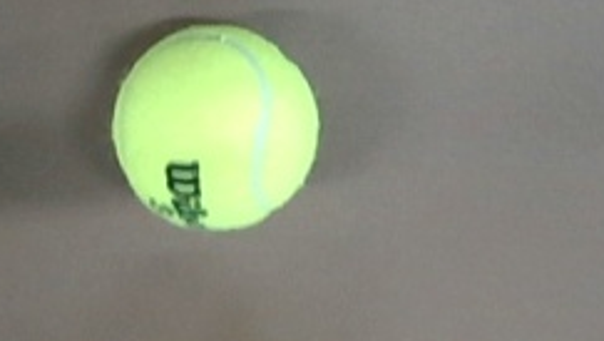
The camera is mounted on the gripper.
The depth of the tennis ball at column 215, row 123 is 292mm.
The breadth of the tennis ball at column 215, row 123 is about 65mm.
